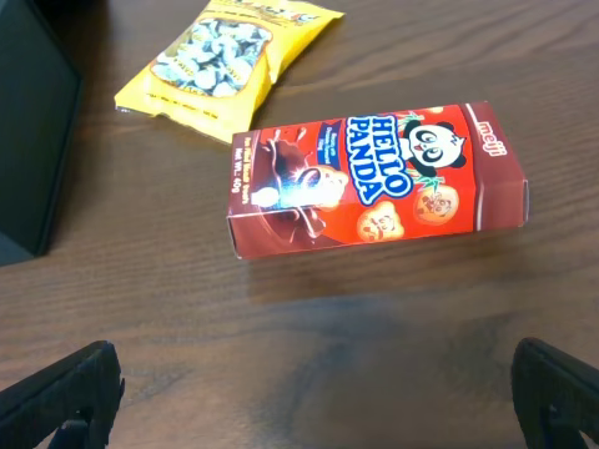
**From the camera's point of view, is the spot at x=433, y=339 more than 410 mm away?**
No

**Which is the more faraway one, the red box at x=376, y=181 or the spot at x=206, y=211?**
Probably the spot at x=206, y=211.

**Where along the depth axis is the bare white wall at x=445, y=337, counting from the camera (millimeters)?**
I can't see the bare white wall here.

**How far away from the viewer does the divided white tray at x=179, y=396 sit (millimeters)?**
I don't see the divided white tray anywhere in the frame.

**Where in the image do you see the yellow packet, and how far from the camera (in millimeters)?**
x=226, y=56, 292 mm

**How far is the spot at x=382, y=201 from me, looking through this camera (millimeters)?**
The camera is 185 mm from the spot at x=382, y=201.

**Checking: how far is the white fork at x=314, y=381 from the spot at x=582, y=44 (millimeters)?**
I can't tell, because I don't see any white fork.

